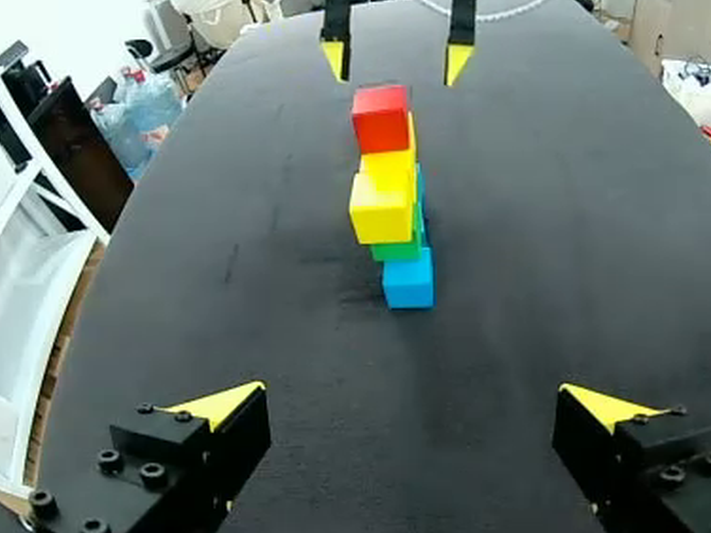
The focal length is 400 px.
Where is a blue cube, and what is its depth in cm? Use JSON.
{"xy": [405, 278], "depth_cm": 24.9}
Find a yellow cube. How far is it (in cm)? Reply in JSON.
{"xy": [381, 208], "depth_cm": 20.8}
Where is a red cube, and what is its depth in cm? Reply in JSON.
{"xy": [381, 108], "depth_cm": 21.4}
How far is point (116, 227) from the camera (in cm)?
36.4
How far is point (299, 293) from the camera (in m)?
0.287
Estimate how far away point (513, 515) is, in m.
0.177
